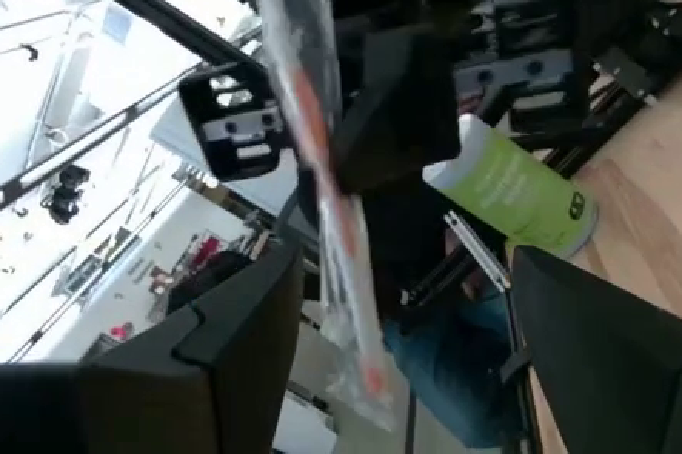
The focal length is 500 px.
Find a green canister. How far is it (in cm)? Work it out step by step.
Position in the image: (505, 186)
Edges: (491, 226), (537, 160)
Apparent span = sqrt((537 - 491)^2 + (226 - 160)^2) = 80 px
Physical span: about 10.2 cm
Distance = focal length * physical span / apparent span = 500 * 10.2 / 80 = 63.8 cm
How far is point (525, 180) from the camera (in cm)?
62.5
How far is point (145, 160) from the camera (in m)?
5.38
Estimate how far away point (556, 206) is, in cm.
63.3
